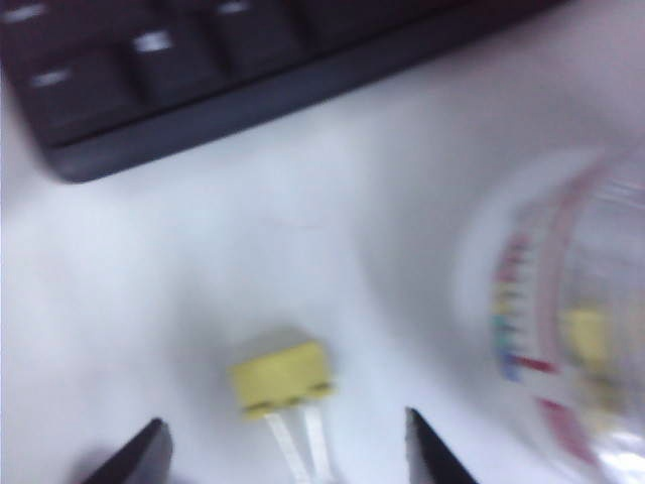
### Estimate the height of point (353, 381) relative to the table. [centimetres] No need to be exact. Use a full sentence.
Measured up from the table, point (353, 381) is at 0 centimetres.

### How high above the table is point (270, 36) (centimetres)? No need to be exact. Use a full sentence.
Measured up from the table, point (270, 36) is at 2 centimetres.

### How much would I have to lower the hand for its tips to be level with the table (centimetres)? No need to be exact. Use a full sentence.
The tool tip's height over the table is 4 centimetres.

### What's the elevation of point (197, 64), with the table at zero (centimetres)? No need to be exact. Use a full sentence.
Point (197, 64) is 2 centimetres above the table.

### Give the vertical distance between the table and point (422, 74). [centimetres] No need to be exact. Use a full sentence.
Relative to the table, the height of point (422, 74) is 0 centimetres.

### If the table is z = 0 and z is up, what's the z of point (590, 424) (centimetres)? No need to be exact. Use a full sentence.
Relative to the table, the height of point (590, 424) is 5 centimetres.

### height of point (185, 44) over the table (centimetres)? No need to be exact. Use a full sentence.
Relative to the table, the height of point (185, 44) is 2 centimetres.

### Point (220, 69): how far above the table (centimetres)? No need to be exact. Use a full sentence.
Measured up from the table, point (220, 69) is at 2 centimetres.

